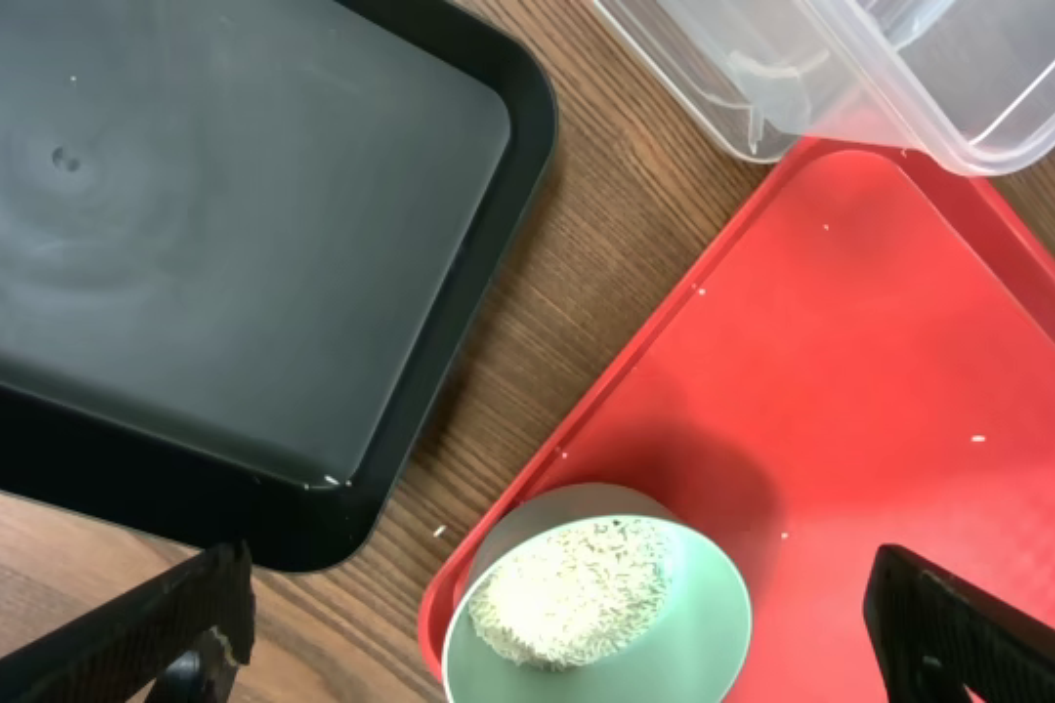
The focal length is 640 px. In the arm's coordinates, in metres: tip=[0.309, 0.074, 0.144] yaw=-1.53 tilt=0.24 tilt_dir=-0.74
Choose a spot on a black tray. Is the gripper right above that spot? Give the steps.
Black tray: pixel (51, 438)
Where the gripper would land: (492, 328)
Error right in the picture ≈ -0.151 m
Error up in the picture ≈ -0.031 m
Picture right, in the arm's axes = (cos(yaw), sin(yaw)) = (cos(-1.53), sin(-1.53)) = (0.041, -0.999)
Picture up, in the arm's axes = (-sin(yaw), cos(yaw)) = (0.999, 0.041)
Move = error right · picture right + error up · picture up = -0.151 · (0.041, -0.999) + (-0.031) · (0.999, 0.041) = (-0.037, 0.150) m
Target = tip + move = (0.309, 0.074) + (-0.037, 0.150) = (0.272, 0.224) m
Length of the move = √((-0.037)² + 0.150²) = 0.154 m
Lined up (within 0.02 m)? 0.154 ≥ 0.02, so no
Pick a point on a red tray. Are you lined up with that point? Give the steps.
Red tray: pixel (872, 389)
Where the gripper would land: (492, 328)
Error right in the picture ≈ 0.165 m
Error up in the picture ≈ -0.032 m
Picture right, in the arm's axes = (cos(yaw), sin(yaw)) = (cos(-1.53), sin(-1.53)) = (0.041, -0.999)
Picture up, in the arm's axes = (-sin(yaw), cos(yaw)) = (0.999, 0.041)
Move = error right · picture right + error up · picture up = 0.165 · (0.041, -0.999) + (-0.032) · (0.999, 0.041) = (-0.025, -0.166) m
Target = tip + move = (0.309, 0.074) + (-0.025, -0.166) = (0.284, -0.092) m
Length of the move = √((-0.025)² + (-0.166)²) = 0.168 m
Lined up (within 0.02 m)? 0.168 ≥ 0.02, so no
